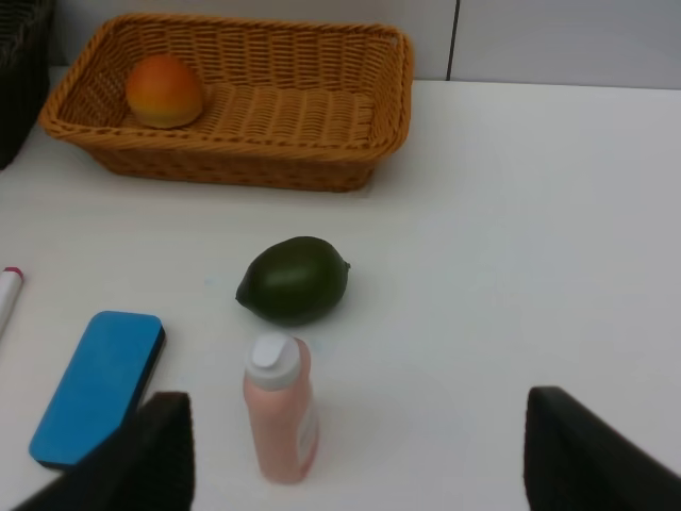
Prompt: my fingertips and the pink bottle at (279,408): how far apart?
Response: 7.8 inches

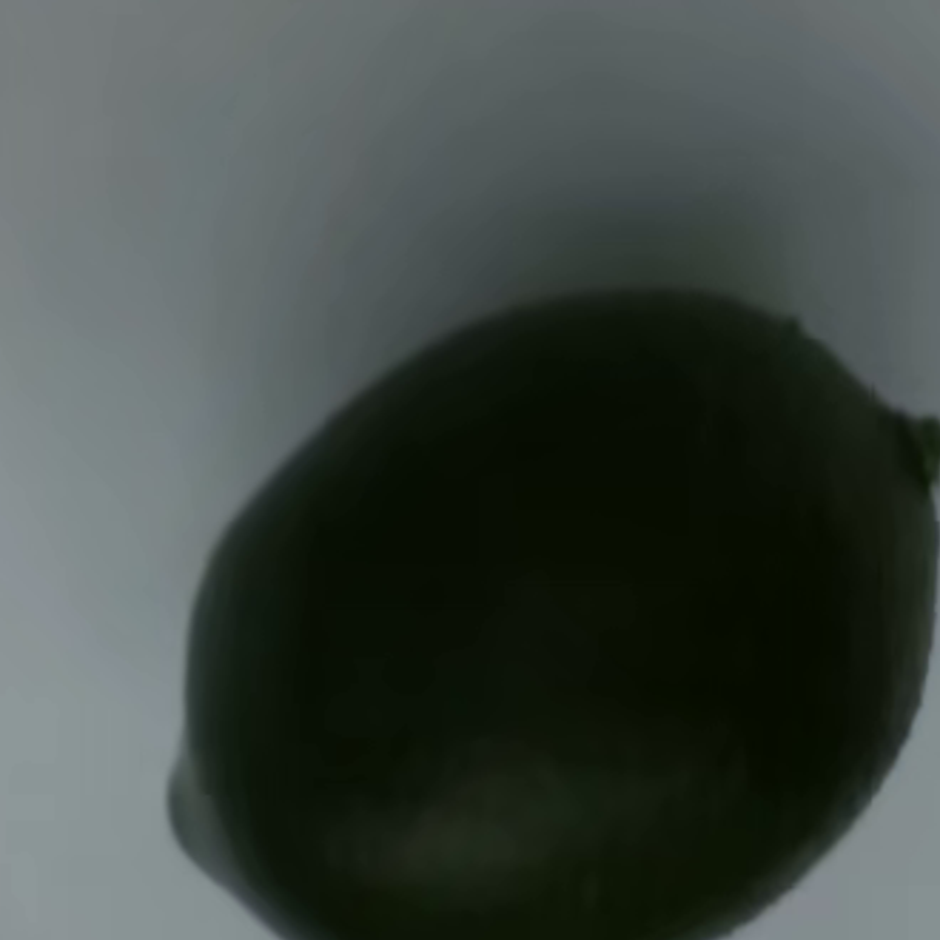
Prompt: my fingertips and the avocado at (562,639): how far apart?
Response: 1.1 inches

